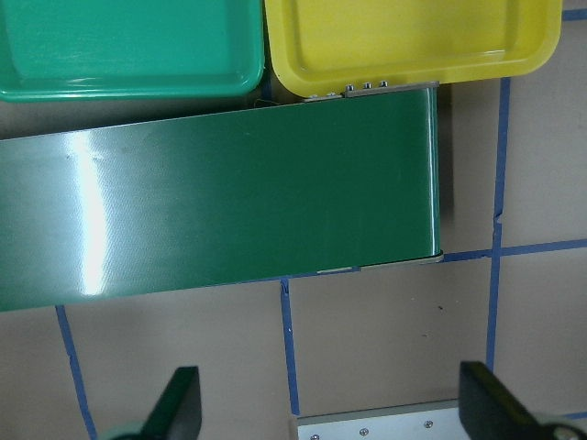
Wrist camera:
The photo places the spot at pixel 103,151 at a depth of fourteen inches.
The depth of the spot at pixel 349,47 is sixteen inches.
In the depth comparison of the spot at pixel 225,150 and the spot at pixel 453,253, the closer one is the spot at pixel 225,150.
